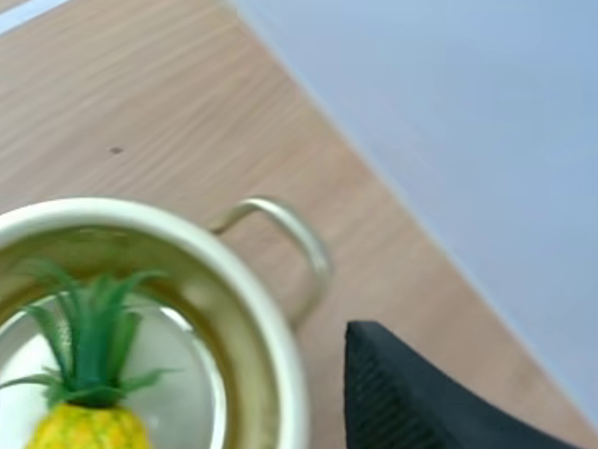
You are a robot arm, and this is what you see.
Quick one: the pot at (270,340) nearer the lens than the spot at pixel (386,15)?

yes

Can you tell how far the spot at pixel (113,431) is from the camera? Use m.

0.229m

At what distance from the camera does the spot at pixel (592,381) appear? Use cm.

34.5cm

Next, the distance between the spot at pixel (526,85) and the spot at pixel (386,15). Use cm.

7.5cm

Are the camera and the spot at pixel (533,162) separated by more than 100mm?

yes

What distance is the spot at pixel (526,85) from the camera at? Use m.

0.259m

